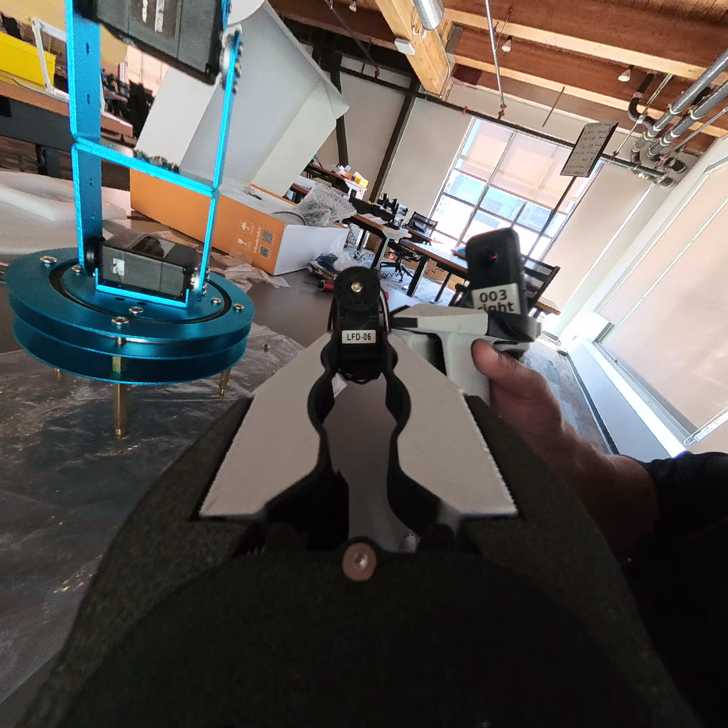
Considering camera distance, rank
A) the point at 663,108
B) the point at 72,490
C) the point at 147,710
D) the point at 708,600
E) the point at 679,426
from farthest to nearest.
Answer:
the point at 663,108
the point at 679,426
the point at 708,600
the point at 72,490
the point at 147,710

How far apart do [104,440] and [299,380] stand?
0.152 meters

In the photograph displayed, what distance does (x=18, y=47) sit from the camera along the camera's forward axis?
0.973 meters

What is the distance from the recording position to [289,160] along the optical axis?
2.427ft

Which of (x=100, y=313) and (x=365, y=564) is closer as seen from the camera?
(x=365, y=564)

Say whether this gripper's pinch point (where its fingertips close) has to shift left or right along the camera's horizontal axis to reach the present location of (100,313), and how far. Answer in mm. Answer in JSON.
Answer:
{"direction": "left", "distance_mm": 130}

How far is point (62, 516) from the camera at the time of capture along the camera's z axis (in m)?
0.139

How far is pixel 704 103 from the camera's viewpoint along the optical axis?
304.7 centimetres

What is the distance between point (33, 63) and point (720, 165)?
598.9 cm

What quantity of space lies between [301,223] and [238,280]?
254 mm

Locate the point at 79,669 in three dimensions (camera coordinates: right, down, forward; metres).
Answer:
(-0.040, 0.043, 0.043)

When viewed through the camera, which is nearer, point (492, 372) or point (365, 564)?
point (365, 564)

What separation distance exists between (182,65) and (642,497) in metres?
0.442

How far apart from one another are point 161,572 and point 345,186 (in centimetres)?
519.5

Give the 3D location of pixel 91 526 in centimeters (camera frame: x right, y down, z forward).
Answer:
(-12.5, 7.4, 14.0)

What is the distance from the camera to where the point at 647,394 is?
246.5cm

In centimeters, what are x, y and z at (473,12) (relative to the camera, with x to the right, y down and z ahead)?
(131.1, -419.7, 364.9)

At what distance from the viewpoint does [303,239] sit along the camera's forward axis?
1.813ft

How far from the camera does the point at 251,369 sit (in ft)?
0.919

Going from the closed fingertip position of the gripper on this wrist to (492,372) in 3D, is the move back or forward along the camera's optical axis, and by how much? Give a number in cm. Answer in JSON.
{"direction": "forward", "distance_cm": 4.6}

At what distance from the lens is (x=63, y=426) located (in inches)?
6.77

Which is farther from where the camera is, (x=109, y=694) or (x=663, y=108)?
(x=663, y=108)

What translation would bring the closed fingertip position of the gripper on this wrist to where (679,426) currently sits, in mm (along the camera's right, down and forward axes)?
(2052, 420, 1833)

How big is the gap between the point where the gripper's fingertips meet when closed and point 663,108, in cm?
596.8

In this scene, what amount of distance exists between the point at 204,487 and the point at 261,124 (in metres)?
0.801

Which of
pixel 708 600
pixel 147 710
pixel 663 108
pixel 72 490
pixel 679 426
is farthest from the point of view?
pixel 663 108

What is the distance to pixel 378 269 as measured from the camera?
2.886 meters
